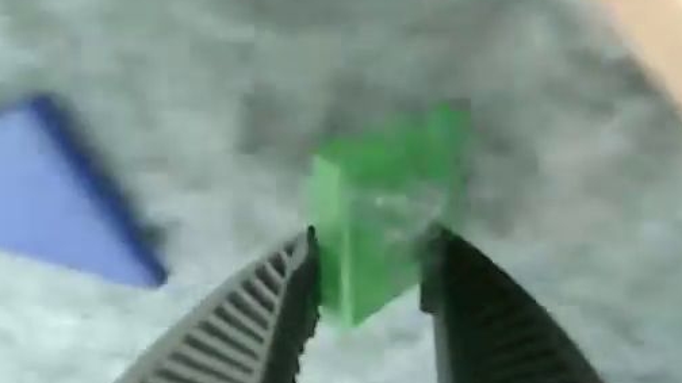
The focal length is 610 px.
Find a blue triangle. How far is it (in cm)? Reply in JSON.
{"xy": [37, 188], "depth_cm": 11.8}
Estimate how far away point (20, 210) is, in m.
0.12
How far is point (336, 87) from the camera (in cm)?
12.0
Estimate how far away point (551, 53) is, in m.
0.12
